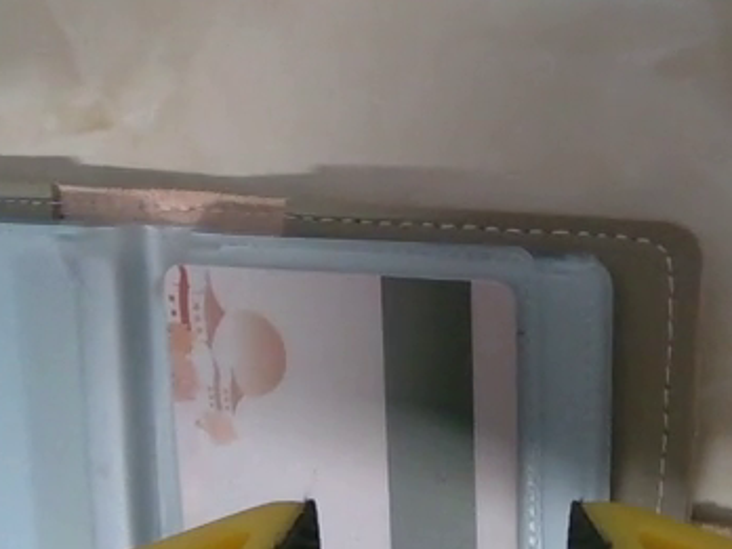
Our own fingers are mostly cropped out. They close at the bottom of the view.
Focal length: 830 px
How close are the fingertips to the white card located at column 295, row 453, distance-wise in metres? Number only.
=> 0.034
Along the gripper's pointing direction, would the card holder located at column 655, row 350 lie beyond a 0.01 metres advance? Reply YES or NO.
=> YES
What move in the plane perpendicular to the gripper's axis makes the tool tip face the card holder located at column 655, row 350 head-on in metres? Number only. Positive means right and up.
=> +0.027, +0.011
